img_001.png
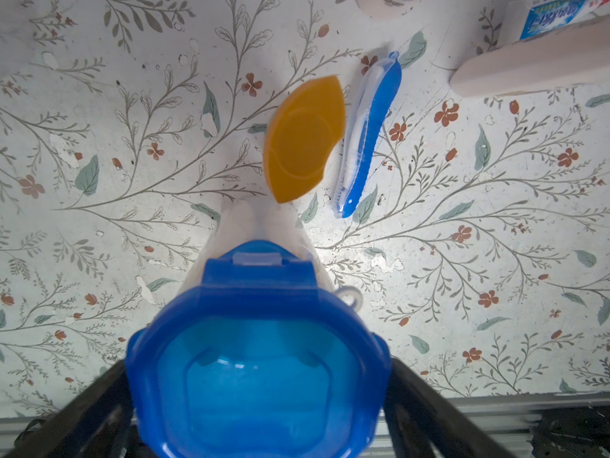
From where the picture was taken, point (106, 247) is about 20.4 cm away.
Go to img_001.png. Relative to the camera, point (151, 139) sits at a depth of 18.2 cm.
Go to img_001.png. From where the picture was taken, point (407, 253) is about 24.2 cm away.
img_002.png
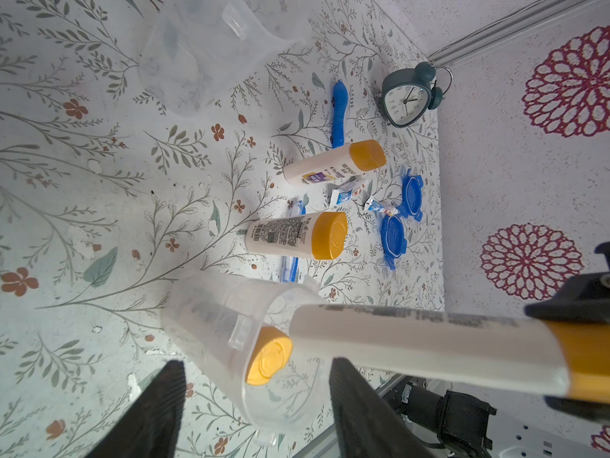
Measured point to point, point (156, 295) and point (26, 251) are 9.5 cm apart.
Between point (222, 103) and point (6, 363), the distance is 26.6 cm.
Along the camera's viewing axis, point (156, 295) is 21.1 cm out.
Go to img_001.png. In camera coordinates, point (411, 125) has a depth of 20.6 cm.
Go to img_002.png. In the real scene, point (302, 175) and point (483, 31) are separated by 72.6 cm, point to point.
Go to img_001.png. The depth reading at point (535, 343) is 29.6 cm.
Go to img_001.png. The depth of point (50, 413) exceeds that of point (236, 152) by 6.1 cm.
